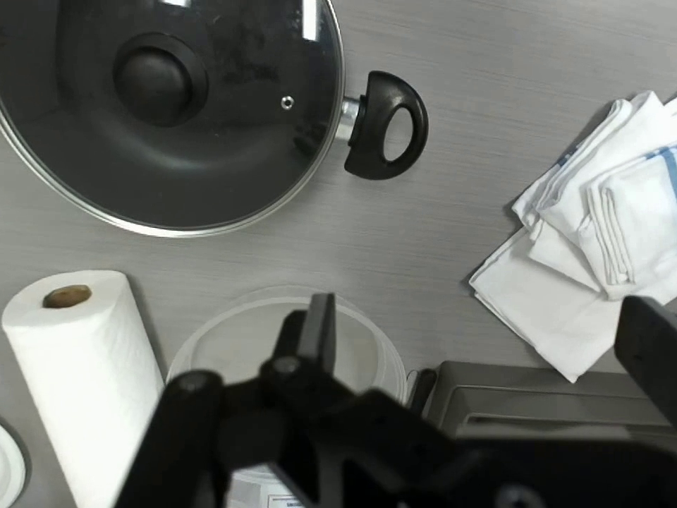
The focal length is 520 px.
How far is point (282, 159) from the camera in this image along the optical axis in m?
0.417

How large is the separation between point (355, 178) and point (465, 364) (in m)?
0.274

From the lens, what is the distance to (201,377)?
11.0cm

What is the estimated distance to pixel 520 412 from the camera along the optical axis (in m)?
0.551

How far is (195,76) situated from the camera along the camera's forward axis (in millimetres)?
337

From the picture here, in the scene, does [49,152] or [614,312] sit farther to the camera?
[614,312]

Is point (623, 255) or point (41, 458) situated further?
point (41, 458)

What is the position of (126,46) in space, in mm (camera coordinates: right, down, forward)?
(-129, -126, 328)

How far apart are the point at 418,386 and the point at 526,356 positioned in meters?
0.141

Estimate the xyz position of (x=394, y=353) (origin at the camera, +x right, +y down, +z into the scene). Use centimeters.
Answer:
(6.0, 10.7, 55.0)

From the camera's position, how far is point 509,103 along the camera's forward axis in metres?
0.494

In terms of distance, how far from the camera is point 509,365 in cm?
63.7

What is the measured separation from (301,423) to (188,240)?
465mm

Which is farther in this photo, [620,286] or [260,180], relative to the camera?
[620,286]

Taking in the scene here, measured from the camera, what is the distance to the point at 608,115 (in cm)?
50.2

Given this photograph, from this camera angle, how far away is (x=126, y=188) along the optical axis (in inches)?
16.94

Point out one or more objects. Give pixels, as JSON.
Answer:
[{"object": "side handle", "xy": [387, 126]}]

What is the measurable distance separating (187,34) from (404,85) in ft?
0.498
